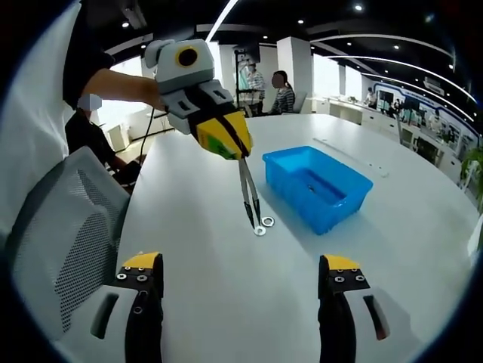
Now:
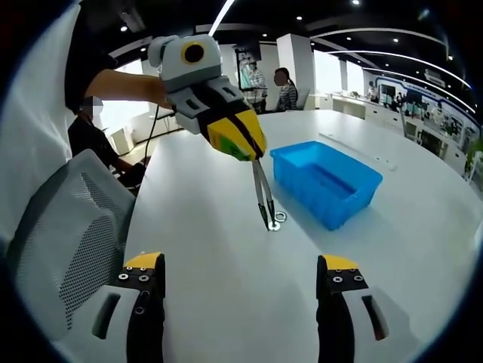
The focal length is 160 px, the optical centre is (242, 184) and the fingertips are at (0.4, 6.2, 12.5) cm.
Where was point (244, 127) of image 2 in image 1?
[231, 127]
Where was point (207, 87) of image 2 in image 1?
[198, 89]
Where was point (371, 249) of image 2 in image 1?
[359, 254]
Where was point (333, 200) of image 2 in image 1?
[323, 205]
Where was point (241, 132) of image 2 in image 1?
[229, 132]
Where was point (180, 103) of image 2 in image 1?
[173, 104]
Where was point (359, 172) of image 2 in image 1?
[349, 178]
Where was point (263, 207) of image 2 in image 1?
[249, 206]
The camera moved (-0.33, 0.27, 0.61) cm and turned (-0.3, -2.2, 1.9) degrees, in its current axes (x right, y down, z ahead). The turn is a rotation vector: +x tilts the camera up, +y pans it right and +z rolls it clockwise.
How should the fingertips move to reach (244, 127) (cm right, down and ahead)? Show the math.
Match in image 1: (231, 127)
Lens distortion: small
Corrected for the turn = (231, 127) rotated by (0.3, 2.2, -1.9) degrees = (235, 126)
Shift in x = 235 - 244 = -9 px, too small to triangulate
Depth by eye ≈ 13.5 cm
Right of the camera ≈ 0.1 cm
Down from the camera ≈ -5.1 cm
From the fingertips = (right, down, depth) - fingertips = (0.1, -5.1, 13.5) - (0.4, 6.2, 12.5) = (-0.3, -11.3, 1.0) cm
Is that point where the fingertips would close? no
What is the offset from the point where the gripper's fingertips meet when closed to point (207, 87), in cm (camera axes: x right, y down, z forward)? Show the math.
Match in image 1: (198, 89)
Lens distortion: too large to triangulate
Depth by eye ≈ 16.2 cm
Right of the camera ≈ -4.2 cm
Down from the camera ≈ -11.6 cm
From the fingertips = (right, down, depth) - fingertips = (-4.2, -11.6, 16.2) - (0.4, 6.2, 12.5) = (-4.6, -17.8, 3.7) cm
Is that point where the fingertips would close? no
